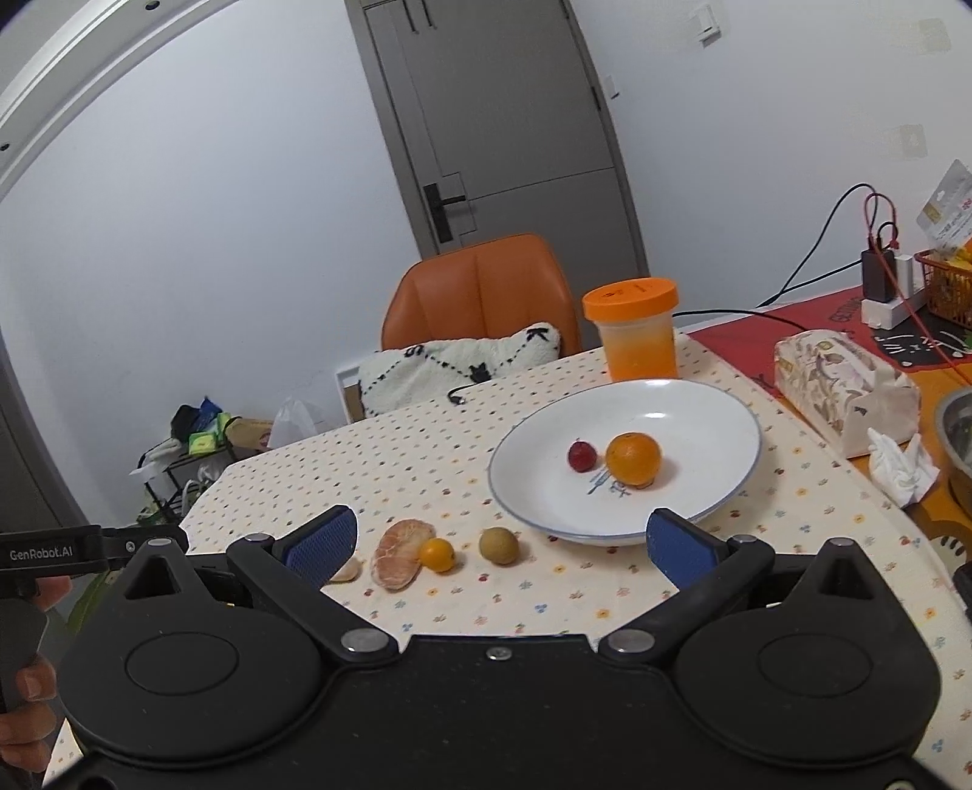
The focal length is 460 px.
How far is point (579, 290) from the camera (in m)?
1.759
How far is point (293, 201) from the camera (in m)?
1.513
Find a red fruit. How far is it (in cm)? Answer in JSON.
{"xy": [582, 456], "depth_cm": 35.1}
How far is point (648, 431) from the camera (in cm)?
37.2
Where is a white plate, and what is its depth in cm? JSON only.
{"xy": [710, 437], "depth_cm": 32.7}
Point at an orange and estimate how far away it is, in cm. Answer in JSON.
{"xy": [632, 456], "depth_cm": 30.5}
